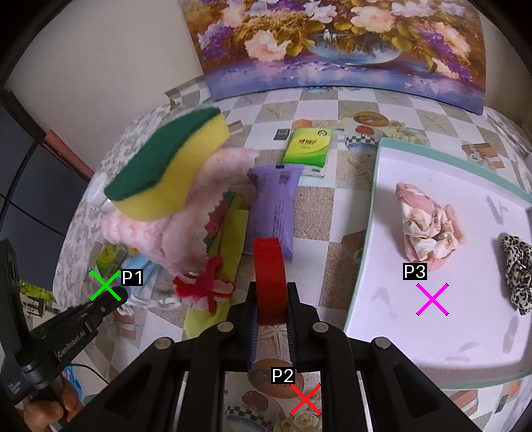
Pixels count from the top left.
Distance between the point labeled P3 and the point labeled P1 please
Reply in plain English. Straight-line distance, the point labeled P3 to the point labeled P1: 17.9 in.
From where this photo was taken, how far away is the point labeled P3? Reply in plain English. The estimated depth of the point labeled P3 from the camera is 5.3 in.
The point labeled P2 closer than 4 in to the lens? nope
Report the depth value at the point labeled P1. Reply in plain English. The distance between the lens and the point labeled P1 is 10.4 in.
